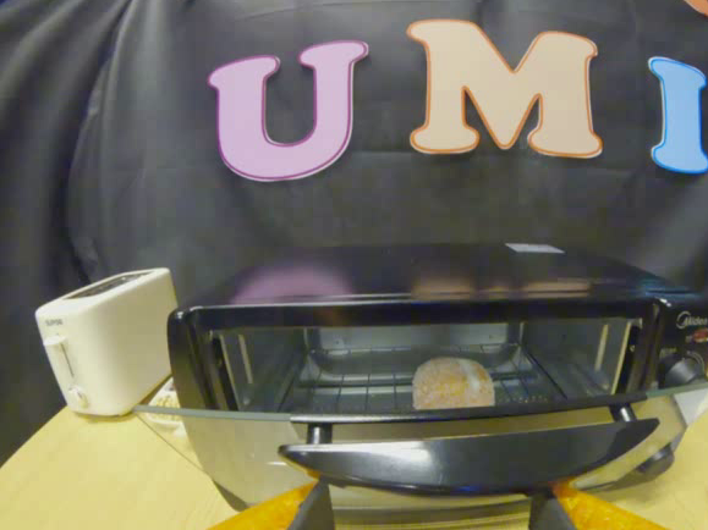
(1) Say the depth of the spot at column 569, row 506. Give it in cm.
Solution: The spot at column 569, row 506 sits about 9.1 centimetres away.
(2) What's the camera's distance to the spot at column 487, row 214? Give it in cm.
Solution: The camera is 66.2 centimetres from the spot at column 487, row 214.
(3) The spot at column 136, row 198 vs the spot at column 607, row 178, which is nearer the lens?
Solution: The spot at column 607, row 178, I think.
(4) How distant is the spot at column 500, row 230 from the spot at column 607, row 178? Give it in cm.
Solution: Best guess: 24.0 centimetres.
